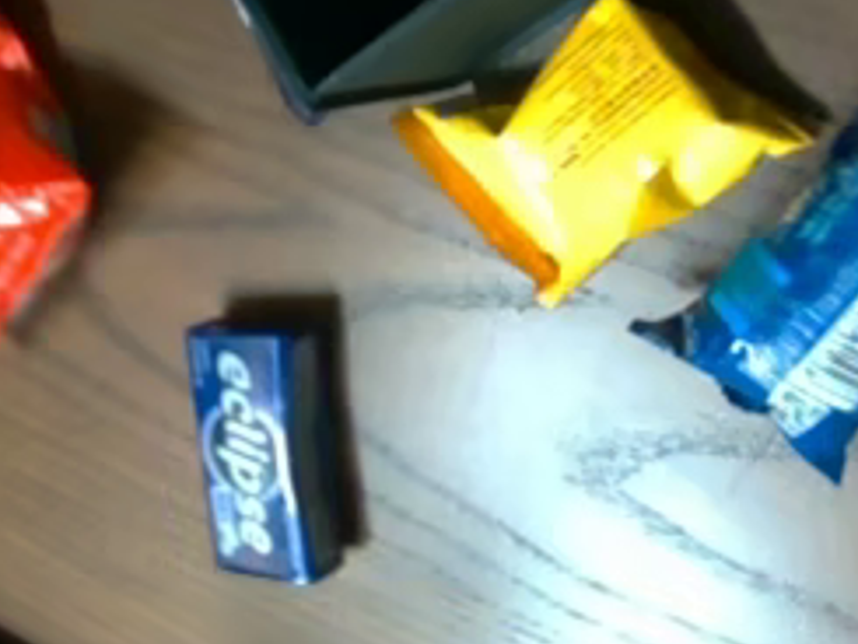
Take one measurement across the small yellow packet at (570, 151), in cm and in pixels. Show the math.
True span ≈ 6.4 cm
Opposite edges: (470, 220), (705, 61)
Span in the image = √((705 − 470)² + (220 − 61)²) = 284 px
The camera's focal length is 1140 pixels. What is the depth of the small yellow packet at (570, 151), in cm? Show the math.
Distance from the camera = focal length × true span ÷ span in the image = 1140 × 6.4 ÷ 284 = 25.7 cm
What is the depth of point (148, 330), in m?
0.37
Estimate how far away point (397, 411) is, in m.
0.33
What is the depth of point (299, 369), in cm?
32.7
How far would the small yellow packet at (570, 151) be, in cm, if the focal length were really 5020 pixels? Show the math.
Distance from the camera = focal length × true span ÷ span in the image = 5020 × 6.4 ÷ 284 = 113.1 cm
